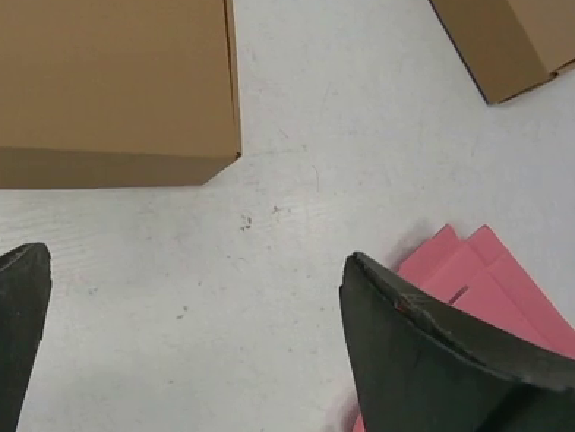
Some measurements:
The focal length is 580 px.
Prompt: What's the range from the camera to point (x=269, y=180)?
(a) 425 millimeters
(b) 193 millimeters
(c) 286 millimeters
(d) 130 millimeters
Response: (a)

Prompt: What's the range from the camera to point (x=205, y=98)?
(a) 341 millimeters
(b) 242 millimeters
Response: (a)

Prompt: What's the range from the camera to point (x=104, y=30)?
(a) 149 millimeters
(b) 315 millimeters
Response: (b)

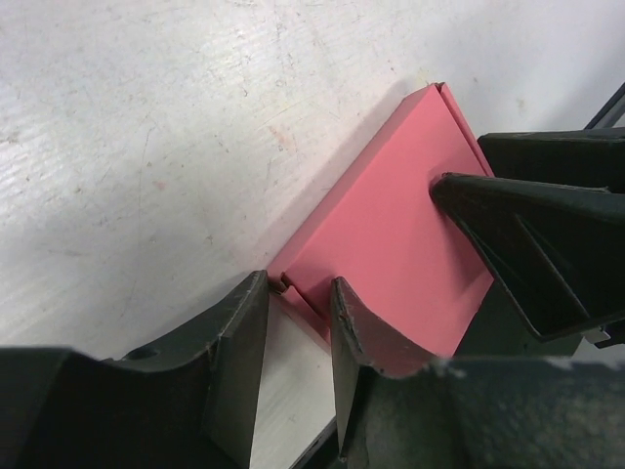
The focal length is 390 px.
Prompt: What's the range from the camera to point (x=489, y=264)?
(a) 295 millimeters
(b) 168 millimeters
Response: (b)

Prompt: What's the range from the camera to point (x=163, y=265)?
(a) 88 millimeters
(b) 137 millimeters
Response: (b)

Prompt: What's the range from the camera to point (x=252, y=183)?
(a) 101 millimeters
(b) 155 millimeters
Response: (b)

